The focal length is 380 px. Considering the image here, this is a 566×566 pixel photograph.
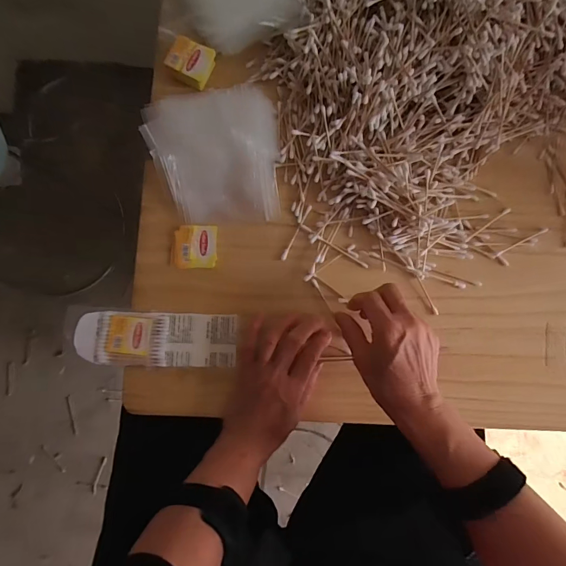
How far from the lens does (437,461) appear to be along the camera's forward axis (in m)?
0.305

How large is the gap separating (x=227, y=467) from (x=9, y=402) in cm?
78.2

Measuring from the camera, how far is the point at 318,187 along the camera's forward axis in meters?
0.439

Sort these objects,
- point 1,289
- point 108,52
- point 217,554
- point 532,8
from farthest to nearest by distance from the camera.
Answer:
point 108,52
point 1,289
point 532,8
point 217,554

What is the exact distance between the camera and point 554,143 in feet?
1.466

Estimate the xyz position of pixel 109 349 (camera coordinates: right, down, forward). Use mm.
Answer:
(-184, 71, 408)

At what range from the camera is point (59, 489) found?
84.9 centimetres

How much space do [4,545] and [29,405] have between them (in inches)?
12.07

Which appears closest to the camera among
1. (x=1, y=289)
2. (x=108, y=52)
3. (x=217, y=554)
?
(x=217, y=554)

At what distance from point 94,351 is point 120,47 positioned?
1.199 meters

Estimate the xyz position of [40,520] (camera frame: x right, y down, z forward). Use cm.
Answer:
(-53.1, 52.1, 84.1)

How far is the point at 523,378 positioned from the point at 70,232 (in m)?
0.955

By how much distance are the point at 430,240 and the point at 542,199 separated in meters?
0.147

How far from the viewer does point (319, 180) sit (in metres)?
0.438

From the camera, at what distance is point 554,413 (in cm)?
41.8

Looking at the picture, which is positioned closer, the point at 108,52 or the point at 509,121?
the point at 509,121

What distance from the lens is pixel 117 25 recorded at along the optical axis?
3.923 feet

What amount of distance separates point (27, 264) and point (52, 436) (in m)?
0.392

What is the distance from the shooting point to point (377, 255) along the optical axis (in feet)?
1.410

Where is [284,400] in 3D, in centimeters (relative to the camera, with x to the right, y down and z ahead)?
(0.2, 11.6, 37.6)

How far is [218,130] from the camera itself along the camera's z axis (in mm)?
410

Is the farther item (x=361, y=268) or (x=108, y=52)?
(x=108, y=52)

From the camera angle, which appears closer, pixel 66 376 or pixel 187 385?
pixel 187 385
